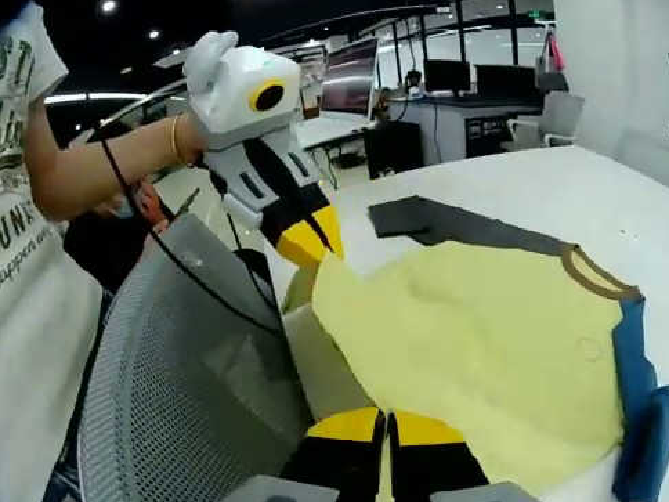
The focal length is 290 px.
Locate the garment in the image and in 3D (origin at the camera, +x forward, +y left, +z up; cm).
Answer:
[488,346], at (25.1, -15.2, -9.5)

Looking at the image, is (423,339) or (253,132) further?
(423,339)

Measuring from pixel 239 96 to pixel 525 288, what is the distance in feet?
1.17

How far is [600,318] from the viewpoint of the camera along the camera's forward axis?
0.23 metres

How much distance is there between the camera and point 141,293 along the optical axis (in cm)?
21.4

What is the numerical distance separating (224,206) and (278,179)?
0.05m

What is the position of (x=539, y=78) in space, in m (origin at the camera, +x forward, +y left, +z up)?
(1.743, -1.683, 1.592)

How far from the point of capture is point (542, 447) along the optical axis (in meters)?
0.15

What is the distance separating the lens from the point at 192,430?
0.16 m

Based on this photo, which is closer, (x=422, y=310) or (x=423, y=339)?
(x=423, y=339)

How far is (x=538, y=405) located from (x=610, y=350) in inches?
4.70

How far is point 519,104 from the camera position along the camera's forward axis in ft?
6.58

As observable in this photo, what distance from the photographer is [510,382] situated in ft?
0.69

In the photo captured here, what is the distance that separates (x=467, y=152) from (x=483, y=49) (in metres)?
2.49

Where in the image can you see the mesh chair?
(183,401)

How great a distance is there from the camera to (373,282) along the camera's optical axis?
372mm

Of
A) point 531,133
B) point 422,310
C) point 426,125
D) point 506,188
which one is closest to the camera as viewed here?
point 422,310

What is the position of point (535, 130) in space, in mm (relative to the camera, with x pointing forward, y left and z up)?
(1798, -1559, 1030)

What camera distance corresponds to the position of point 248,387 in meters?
0.24
